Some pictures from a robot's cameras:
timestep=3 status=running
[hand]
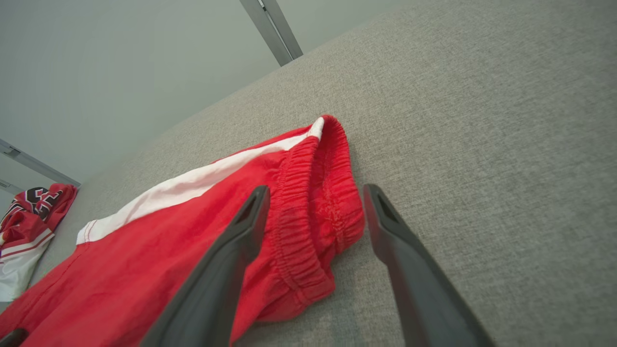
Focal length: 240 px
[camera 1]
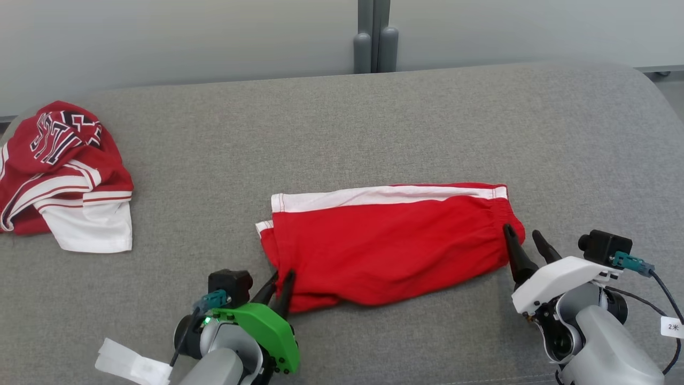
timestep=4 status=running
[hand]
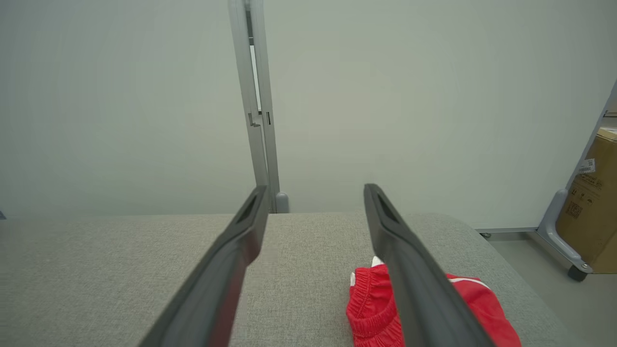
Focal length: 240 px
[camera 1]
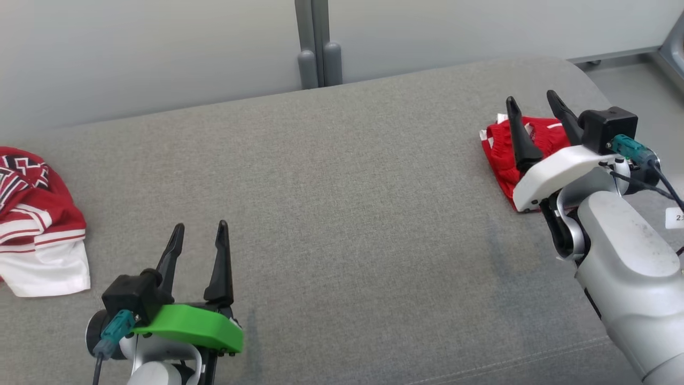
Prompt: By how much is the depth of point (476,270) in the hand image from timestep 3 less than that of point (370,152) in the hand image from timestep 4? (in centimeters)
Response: 56.5 cm

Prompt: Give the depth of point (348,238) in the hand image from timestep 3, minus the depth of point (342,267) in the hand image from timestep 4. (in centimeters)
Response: -19.3 cm

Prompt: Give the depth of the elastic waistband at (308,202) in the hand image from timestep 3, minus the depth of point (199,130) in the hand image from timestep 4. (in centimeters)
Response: -48.3 cm

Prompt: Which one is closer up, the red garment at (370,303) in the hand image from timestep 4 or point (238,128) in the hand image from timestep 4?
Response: The red garment at (370,303) in the hand image from timestep 4

